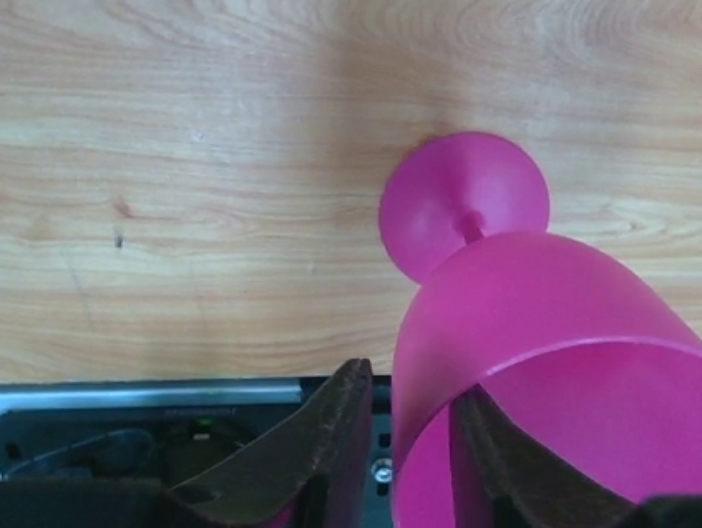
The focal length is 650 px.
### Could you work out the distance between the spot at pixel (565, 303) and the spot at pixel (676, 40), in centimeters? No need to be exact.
Looks like 17 cm.

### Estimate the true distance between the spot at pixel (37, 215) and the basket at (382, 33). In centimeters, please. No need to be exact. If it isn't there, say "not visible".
not visible

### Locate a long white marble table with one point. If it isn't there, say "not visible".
not visible

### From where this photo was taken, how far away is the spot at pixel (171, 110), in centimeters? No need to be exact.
26 cm.

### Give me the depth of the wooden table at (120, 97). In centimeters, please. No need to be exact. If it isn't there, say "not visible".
The wooden table at (120, 97) sits about 26 cm away.

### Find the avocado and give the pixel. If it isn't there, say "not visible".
not visible

